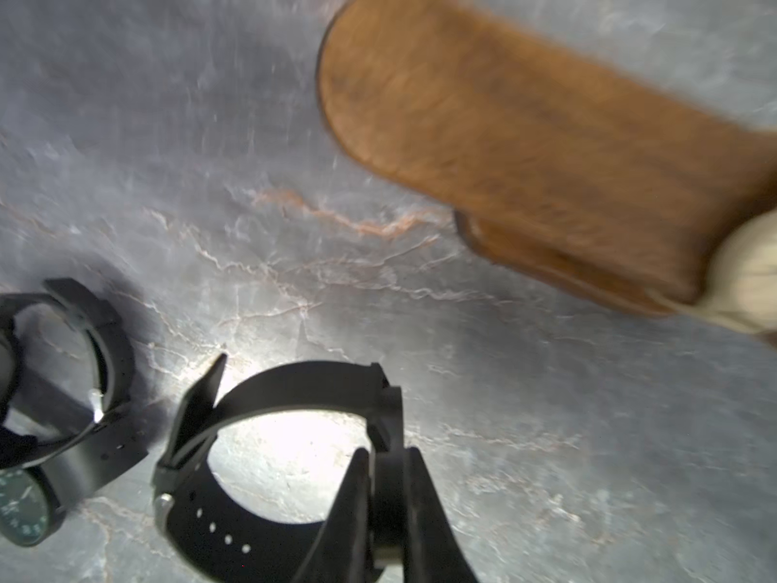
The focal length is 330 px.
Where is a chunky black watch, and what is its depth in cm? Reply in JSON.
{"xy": [93, 458], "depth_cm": 13.7}
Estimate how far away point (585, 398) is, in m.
0.177
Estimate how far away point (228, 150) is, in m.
0.172
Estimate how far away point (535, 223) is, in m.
0.095
